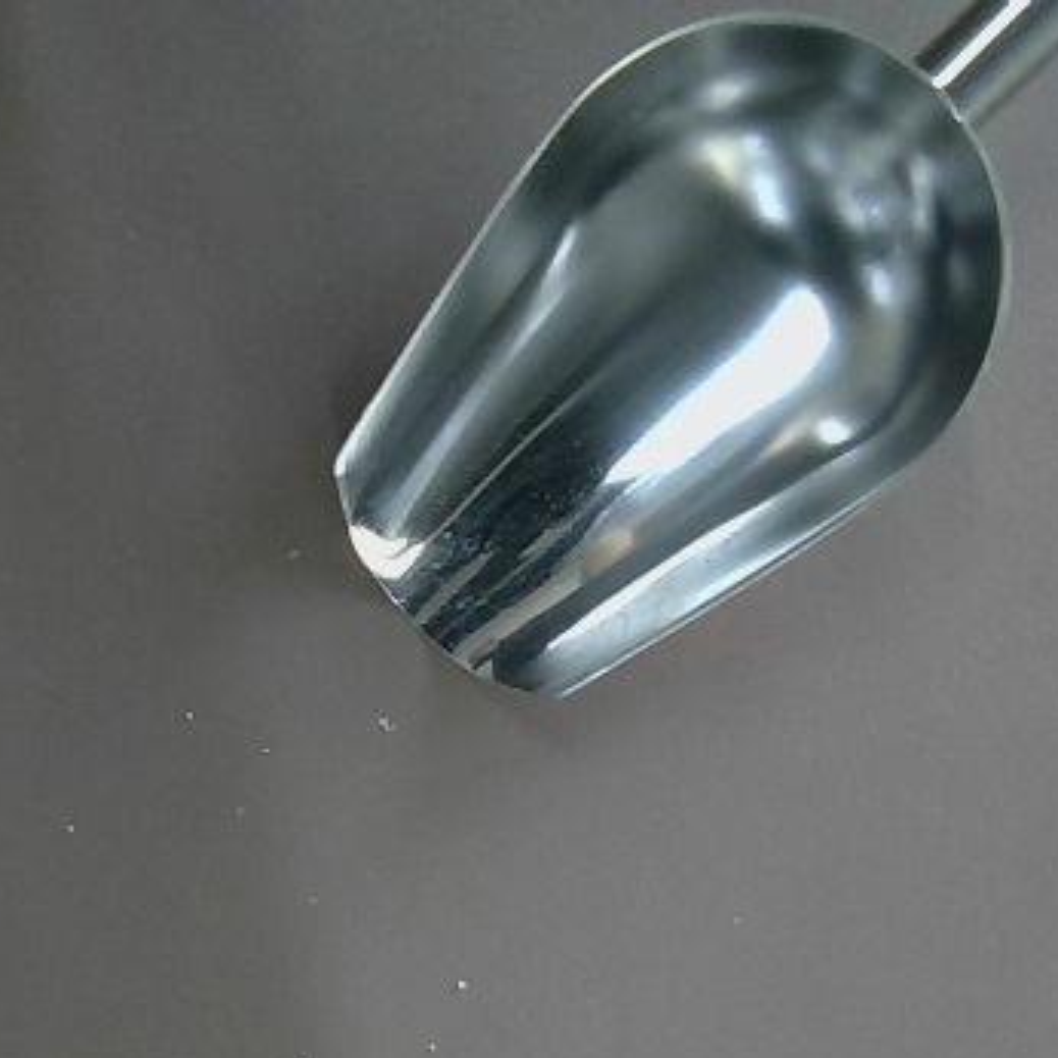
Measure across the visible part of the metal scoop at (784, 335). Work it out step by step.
Actual span ≈ 9.6 cm
Edge pixels: (530, 160), (933, 438)
Span in pixels = √((933 − 530)² + (438 − 160)²) = 490 px
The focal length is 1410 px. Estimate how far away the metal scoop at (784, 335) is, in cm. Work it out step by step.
Depth = focal length × actual span / span in pixels = 1410 × 9.6 / 490 = 27.6 cm
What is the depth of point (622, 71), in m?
0.268
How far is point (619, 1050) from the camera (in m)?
0.325
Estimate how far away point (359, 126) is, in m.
0.307
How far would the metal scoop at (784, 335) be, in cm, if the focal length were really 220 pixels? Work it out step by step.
Depth = focal length × actual span / span in pixels = 220 × 9.6 / 490 = 4.3 cm
